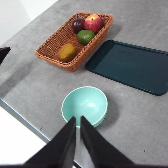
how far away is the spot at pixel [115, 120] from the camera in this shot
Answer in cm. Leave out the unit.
41.4

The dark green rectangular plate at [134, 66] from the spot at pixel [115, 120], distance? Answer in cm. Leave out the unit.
19.5

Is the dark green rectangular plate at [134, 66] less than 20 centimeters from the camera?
No.

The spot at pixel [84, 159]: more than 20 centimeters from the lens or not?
No.

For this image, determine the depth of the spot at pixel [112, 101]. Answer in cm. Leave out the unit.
45.0

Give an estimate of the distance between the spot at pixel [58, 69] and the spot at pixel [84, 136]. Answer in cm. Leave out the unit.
51.3

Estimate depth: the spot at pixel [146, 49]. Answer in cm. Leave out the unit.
53.5

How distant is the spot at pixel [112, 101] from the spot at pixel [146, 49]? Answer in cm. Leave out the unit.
22.4

